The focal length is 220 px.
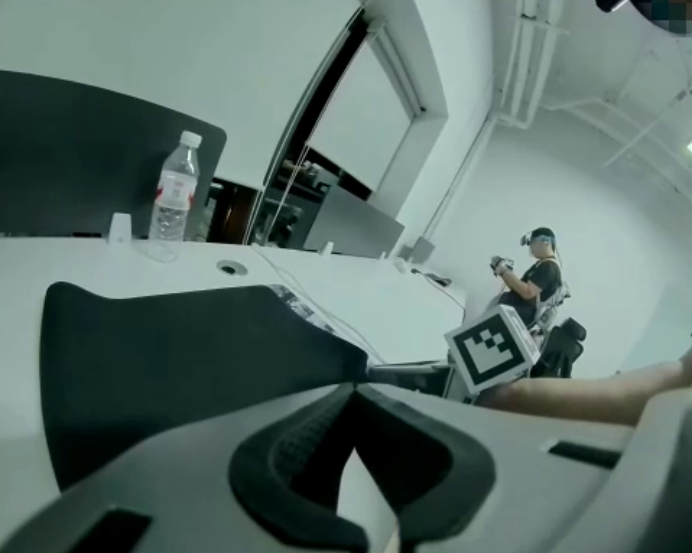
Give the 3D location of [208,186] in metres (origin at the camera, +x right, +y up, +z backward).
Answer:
(-0.283, 0.185, -0.395)

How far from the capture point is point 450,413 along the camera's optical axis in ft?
0.227

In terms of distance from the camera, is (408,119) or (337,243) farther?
(408,119)

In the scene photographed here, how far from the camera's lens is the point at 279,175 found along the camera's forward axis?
811mm

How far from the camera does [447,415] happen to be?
0.223 ft

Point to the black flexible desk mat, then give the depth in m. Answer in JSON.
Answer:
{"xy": [168, 363], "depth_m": 0.193}

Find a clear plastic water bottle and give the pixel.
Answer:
[175,197]

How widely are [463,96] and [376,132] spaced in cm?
81.3

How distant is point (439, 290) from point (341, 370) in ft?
3.850

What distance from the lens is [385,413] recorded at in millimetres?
78

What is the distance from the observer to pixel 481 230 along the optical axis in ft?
7.367

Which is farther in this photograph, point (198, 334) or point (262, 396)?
point (198, 334)

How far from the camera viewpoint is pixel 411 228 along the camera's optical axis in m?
1.798

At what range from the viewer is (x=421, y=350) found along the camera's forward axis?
0.504 metres

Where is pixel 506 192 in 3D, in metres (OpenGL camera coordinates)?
(1.832, 0.977, -2.081)

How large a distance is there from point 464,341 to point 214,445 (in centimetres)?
21.0

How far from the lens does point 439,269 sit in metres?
2.489

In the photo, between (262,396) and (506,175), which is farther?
(506,175)

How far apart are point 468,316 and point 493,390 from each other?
2605mm
